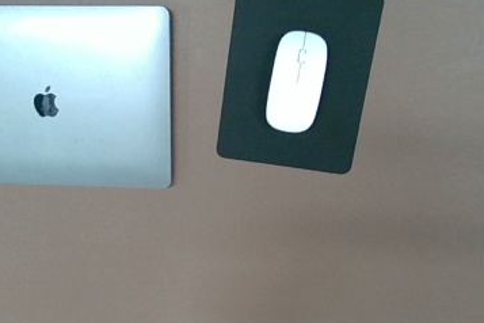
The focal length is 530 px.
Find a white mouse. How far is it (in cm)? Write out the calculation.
Position in the image: (301, 52)
Edges: (287, 132), (306, 32)
Size in the image = sqrt((306 - 287)^2 + (132 - 32)^2) = 102 px
Real size: about 11.3 cm
Depth = focal length * real size / size in the image = 530 * 11.3 / 102 = 58.7 cm
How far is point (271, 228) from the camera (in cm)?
66.7
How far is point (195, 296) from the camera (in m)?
0.700
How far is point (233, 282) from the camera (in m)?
0.691
